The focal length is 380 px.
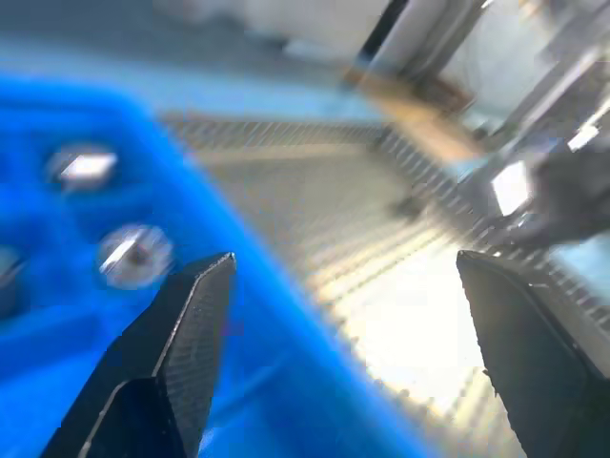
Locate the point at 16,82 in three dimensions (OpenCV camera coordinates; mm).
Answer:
(-132, -69, 172)

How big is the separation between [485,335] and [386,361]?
0.555 feet

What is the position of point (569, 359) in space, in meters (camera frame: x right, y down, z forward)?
(0.046, 0.022, 0.062)

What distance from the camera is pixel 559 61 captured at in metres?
0.87

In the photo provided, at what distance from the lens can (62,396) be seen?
135mm

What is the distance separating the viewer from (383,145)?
553 millimetres

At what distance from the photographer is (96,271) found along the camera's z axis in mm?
162

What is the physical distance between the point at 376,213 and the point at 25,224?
31.4 cm

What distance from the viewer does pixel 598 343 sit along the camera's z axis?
63 mm

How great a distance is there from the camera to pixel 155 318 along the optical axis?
0.07m

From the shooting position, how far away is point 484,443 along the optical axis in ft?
0.77

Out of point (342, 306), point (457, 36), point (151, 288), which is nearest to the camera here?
point (151, 288)

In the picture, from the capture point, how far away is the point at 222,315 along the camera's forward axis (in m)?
0.09

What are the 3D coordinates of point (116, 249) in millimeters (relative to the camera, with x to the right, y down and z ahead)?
(-85, 9, 171)

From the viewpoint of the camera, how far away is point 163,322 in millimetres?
68

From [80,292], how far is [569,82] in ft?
3.51

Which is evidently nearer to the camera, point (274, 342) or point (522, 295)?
point (522, 295)

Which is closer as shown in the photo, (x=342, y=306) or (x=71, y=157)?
(x=71, y=157)

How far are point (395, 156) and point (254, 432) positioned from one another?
462mm

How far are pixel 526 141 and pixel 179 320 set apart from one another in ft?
0.72

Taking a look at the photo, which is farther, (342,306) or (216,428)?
(342,306)

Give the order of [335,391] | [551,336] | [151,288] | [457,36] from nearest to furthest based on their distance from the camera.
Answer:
[551,336] → [335,391] → [151,288] → [457,36]

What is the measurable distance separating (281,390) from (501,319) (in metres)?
0.10
